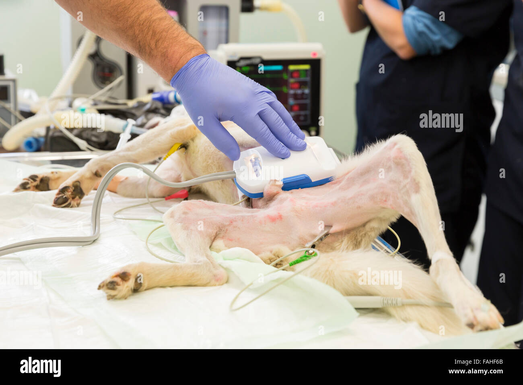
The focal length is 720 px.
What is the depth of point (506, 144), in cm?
128.9
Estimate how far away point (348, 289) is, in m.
0.871
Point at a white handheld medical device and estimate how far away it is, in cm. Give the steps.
Position in the image: (286, 168)
Edges: (235, 176), (338, 159)
Size in pixels = √((338 − 235)² + (176 − 159)²) = 104 px
Physical size ≈ 14.6 cm
Distance = focal length × physical size ÷ size in pixels = 720 × 14.6 ÷ 104 = 101.1 cm
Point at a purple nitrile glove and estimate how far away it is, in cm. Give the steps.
Position in the image: (235, 106)
Edges: (177, 72), (304, 149)
Size in pixels = √((304 − 177)² + (149 − 72)²) = 149 px
Physical size ≈ 21.4 cm
Distance = focal length × physical size ÷ size in pixels = 720 × 21.4 ÷ 149 = 103.4 cm
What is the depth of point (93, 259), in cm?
93.3
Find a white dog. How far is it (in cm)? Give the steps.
Position in the image: (289, 221)
Edges: (29, 177), (498, 313)
Size in pixels = √((498 − 29)² + (313 − 177)²) = 488 px
Physical size ≈ 66.6 cm
Distance = focal length × physical size ÷ size in pixels = 720 × 66.6 ÷ 488 = 98.3 cm
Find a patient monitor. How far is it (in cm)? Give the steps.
Position in the image: (284, 76)
Edges: (219, 44), (322, 102)
Size in pixels = √((322 − 219)² + (102 − 44)²) = 118 px
Physical size ≈ 24.8 cm
Distance = focal length × physical size ÷ size in pixels = 720 × 24.8 ÷ 118 = 151.3 cm
